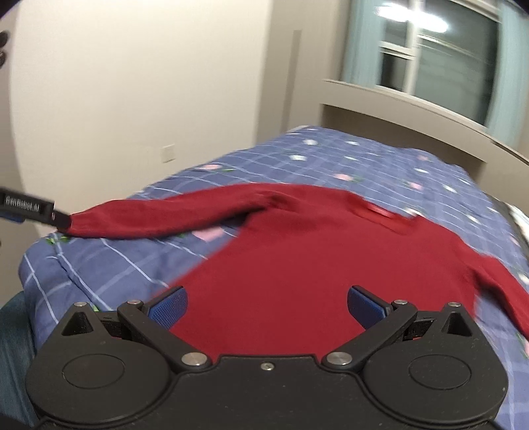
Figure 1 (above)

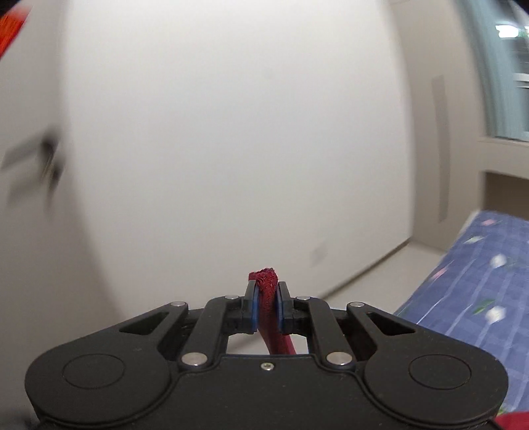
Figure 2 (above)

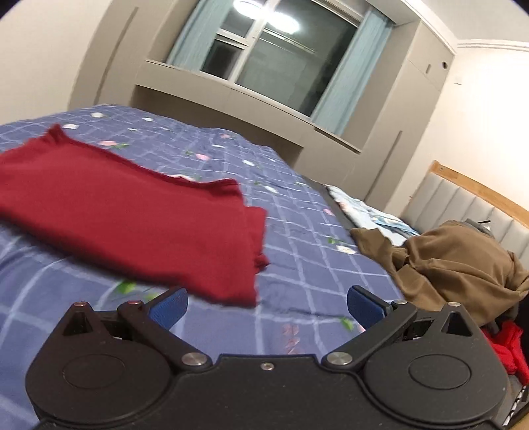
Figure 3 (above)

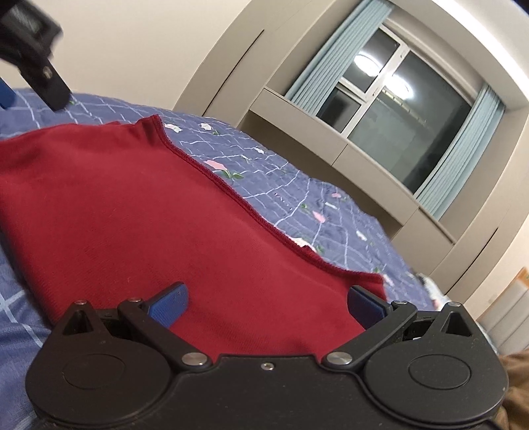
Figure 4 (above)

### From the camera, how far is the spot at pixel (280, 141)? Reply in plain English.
168 centimeters, roughly.

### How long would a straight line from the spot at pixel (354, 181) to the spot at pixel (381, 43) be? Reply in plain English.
The distance is about 159 centimeters.

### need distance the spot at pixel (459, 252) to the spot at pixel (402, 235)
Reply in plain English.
Roughly 57 centimeters.

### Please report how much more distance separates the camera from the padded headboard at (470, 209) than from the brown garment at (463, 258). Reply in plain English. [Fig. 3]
Just about 58 centimeters.

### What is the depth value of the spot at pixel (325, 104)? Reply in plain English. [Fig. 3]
Somewhere near 206 centimeters.

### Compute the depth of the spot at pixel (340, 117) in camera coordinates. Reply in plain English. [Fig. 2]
Maybe 107 centimeters.

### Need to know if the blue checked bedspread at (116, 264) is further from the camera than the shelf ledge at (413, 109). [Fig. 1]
No

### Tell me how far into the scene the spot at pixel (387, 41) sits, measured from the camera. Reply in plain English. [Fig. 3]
Somewhere near 177 centimeters.

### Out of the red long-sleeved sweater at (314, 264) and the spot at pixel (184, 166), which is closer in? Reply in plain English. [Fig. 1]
I'd say the red long-sleeved sweater at (314, 264).

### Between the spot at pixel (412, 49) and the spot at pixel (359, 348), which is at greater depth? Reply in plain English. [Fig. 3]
Probably the spot at pixel (412, 49).

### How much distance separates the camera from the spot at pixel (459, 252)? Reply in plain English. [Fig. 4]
150 centimeters, roughly.

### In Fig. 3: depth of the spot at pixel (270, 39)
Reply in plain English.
The depth is 192 centimeters.

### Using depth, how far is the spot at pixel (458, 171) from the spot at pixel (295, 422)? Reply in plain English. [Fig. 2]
I get 175 centimeters.

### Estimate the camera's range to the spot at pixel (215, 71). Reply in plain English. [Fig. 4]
151 centimeters or so.

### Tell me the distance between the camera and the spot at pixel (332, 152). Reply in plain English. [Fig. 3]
Estimated at 184 centimeters.

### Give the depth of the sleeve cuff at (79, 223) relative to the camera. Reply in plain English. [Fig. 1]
About 34 centimeters.

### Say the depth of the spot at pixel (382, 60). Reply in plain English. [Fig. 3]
The spot at pixel (382, 60) sits about 181 centimeters away.

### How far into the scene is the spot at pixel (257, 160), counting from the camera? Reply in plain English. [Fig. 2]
The camera is 93 centimeters from the spot at pixel (257, 160).

